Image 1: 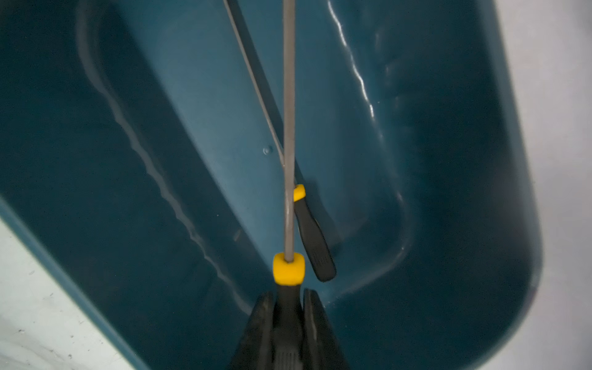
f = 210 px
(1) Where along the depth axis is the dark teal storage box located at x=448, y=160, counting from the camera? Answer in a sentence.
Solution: The camera is 10.0 centimetres from the dark teal storage box located at x=448, y=160.
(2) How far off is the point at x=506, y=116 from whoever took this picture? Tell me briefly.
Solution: About 7.0 centimetres.
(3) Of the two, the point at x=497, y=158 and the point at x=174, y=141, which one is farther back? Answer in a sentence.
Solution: The point at x=174, y=141 lies farther out.
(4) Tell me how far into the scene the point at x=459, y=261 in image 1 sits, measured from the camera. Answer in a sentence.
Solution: It's 11.4 centimetres away.
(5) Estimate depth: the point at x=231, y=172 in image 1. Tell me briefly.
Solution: Somewhere near 12.9 centimetres.
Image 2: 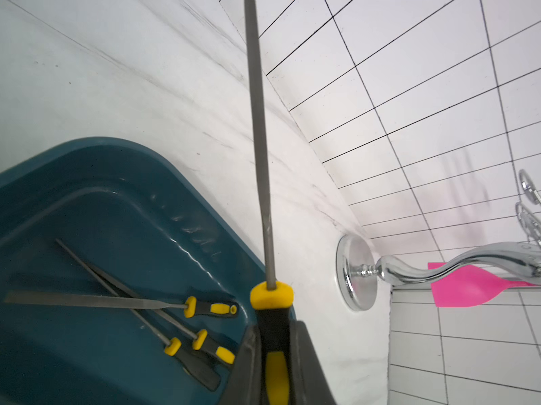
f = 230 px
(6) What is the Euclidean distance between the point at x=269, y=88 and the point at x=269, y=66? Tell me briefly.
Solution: Looks like 3.6 centimetres.
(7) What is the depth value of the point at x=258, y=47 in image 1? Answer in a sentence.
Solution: I'd say 11.4 centimetres.
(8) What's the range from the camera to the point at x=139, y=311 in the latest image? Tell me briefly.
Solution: About 18.6 centimetres from the camera.
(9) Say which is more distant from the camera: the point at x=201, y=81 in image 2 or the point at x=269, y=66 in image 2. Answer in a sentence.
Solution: The farther one is the point at x=269, y=66 in image 2.
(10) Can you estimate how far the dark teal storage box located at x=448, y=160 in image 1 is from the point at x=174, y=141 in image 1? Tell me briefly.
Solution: Approximately 14.8 centimetres.
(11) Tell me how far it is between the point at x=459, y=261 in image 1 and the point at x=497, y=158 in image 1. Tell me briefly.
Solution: About 6.2 centimetres apart.
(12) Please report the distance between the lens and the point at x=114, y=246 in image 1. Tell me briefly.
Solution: 8.9 centimetres or so.
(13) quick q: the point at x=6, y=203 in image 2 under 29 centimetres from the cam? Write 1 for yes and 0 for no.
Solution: 1
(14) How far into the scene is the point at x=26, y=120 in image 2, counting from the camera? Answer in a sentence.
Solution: I'd say 16.6 centimetres.
